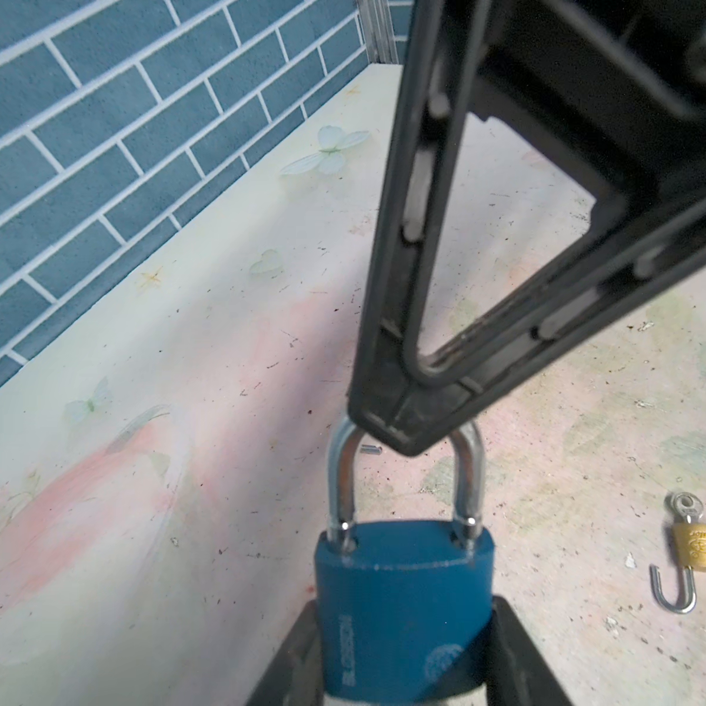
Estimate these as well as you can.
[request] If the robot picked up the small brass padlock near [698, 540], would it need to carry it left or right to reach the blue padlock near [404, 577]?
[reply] Left.
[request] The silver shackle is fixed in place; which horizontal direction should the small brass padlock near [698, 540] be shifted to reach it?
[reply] Left.
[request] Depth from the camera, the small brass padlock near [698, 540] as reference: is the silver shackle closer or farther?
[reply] Closer.
